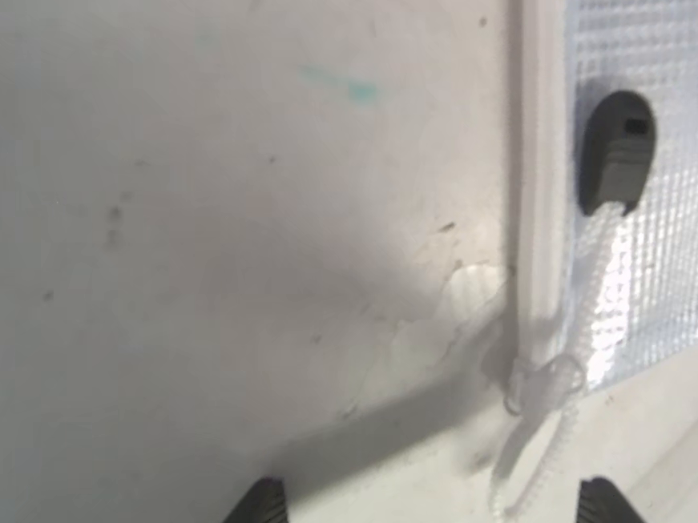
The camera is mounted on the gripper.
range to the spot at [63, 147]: 75mm.
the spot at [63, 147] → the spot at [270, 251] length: 29mm.
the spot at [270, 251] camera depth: 86mm.
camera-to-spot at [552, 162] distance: 89mm.
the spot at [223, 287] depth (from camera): 87mm.
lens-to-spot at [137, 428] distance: 92mm.
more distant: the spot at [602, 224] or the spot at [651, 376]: The spot at [651, 376].
